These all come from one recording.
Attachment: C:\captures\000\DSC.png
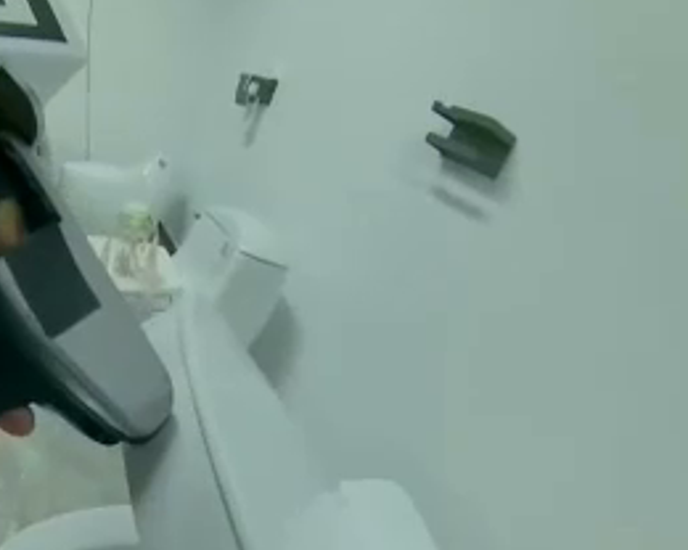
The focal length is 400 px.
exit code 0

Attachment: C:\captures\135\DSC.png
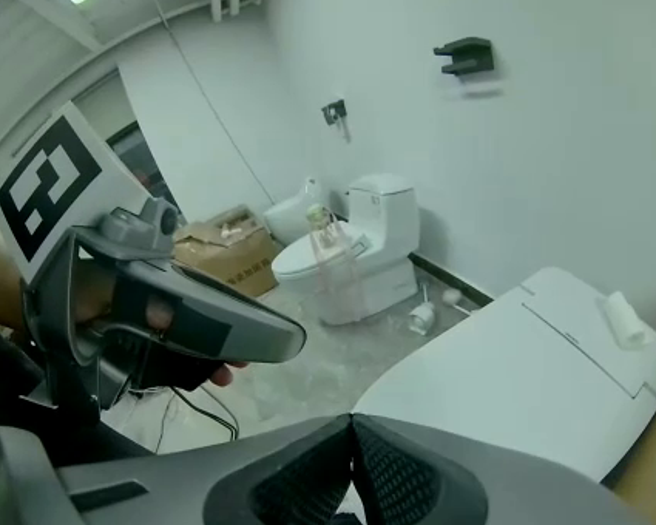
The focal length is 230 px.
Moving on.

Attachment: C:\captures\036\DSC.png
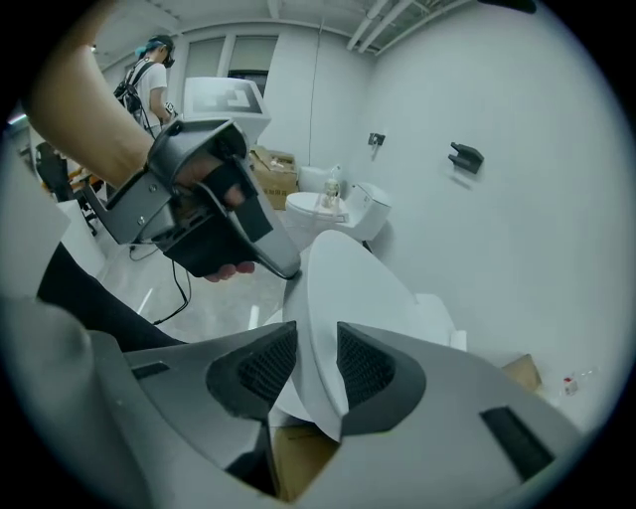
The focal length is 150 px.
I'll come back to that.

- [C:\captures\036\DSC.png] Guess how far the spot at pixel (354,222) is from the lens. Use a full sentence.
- The spot at pixel (354,222) sits 104.7 centimetres from the camera.
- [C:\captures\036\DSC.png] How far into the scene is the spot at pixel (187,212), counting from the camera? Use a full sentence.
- The distance between the lens and the spot at pixel (187,212) is 9.9 centimetres.
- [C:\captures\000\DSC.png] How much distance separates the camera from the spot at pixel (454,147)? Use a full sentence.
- The photo places the spot at pixel (454,147) at a depth of 93.5 centimetres.
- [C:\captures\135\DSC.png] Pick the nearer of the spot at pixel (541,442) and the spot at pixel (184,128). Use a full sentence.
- The spot at pixel (541,442) and the spot at pixel (184,128) differ in depth, and the closer of them is the spot at pixel (541,442).
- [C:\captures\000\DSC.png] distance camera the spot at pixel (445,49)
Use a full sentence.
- The spot at pixel (445,49) appears at a camera distance of 105.6 centimetres.
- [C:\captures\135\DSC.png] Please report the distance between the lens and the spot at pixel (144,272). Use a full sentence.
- The spot at pixel (144,272) sits 9.1 centimetres from the camera.
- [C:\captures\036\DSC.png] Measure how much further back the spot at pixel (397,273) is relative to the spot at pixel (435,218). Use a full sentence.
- The front-to-back separation from the spot at pixel (435,218) back to the spot at pixel (397,273) is 28.1 centimetres.
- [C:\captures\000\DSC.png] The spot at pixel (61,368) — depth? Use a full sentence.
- Looking through the camera, the spot at pixel (61,368) is about 9.2 centimetres away.
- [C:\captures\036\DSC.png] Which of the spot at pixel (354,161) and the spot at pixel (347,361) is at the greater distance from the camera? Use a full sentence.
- Checking the spot at pixel (354,161) against the spot at pixel (347,361), the farther from the camera turns out to be the spot at pixel (354,161).
